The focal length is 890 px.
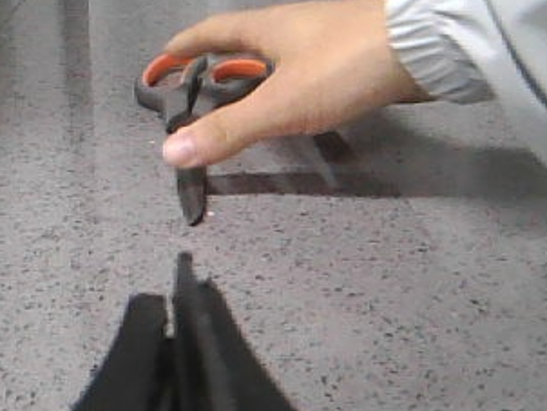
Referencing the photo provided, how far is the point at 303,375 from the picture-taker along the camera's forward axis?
0.922ft

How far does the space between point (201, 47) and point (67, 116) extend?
0.273 feet

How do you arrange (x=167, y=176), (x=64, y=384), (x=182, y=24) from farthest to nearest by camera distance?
(x=182, y=24)
(x=167, y=176)
(x=64, y=384)

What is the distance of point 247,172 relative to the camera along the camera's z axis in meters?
0.41

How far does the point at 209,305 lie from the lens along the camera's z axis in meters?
0.11

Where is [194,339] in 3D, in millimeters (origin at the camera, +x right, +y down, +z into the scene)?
(-9, 15, 99)

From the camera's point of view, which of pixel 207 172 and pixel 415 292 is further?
pixel 207 172

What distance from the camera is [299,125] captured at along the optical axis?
35.2 cm

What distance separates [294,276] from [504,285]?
7.3cm

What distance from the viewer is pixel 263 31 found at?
383mm

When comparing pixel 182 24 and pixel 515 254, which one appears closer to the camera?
pixel 515 254

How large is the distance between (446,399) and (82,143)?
227mm

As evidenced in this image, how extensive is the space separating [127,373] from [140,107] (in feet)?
1.30

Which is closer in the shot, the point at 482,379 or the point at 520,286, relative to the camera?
the point at 482,379

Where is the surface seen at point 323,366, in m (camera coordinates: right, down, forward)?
(0.015, 0.049, 0.285)

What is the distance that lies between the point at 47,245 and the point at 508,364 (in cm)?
16.9

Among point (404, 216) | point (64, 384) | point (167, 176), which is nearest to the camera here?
point (64, 384)

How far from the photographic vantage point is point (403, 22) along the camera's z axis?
1.033ft

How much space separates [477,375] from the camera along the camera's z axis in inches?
11.25

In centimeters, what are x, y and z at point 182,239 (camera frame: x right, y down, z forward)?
(-3.6, 1.4, 35.1)

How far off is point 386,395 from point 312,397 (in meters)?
0.02

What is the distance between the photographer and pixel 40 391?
267mm

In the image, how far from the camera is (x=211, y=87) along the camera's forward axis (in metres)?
0.48
